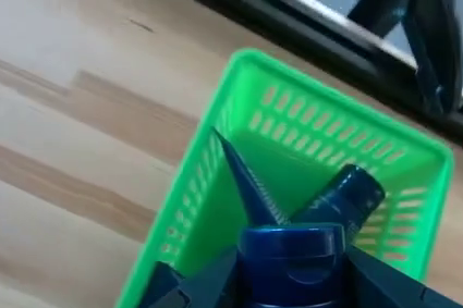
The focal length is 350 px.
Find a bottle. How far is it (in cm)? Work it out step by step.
Position in the image: (345, 201)
Edge pixels: (322, 191), (364, 223)
Size in pixels = √((364 − 322)² + (223 − 191)²) = 53 px
Physical size ≈ 2.7 cm
Depth = focal length × physical size / size in pixels = 350 × 2.7 / 53 = 17.8 cm
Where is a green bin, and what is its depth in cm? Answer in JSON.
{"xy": [300, 130], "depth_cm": 18.2}
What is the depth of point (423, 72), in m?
0.20
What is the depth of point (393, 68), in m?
0.21
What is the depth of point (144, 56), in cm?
19.6
